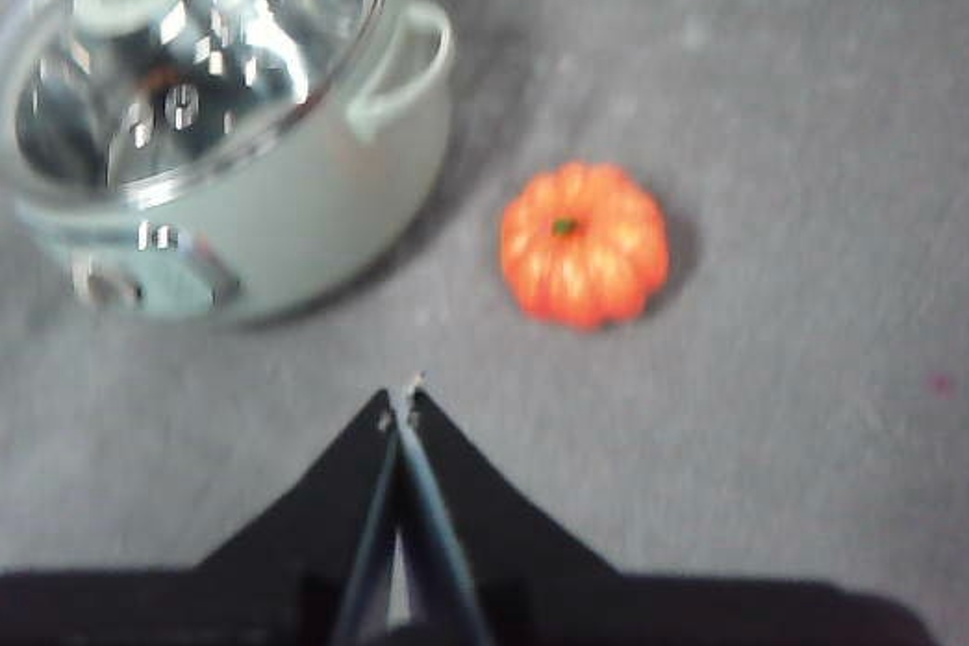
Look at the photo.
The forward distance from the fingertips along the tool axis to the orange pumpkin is 10 in.
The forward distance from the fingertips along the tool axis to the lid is 16 in.
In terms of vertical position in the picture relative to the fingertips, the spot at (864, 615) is further down.
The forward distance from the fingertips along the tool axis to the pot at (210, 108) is 17 in.
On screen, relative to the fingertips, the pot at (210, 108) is higher.
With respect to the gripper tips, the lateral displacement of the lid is 7 in left.
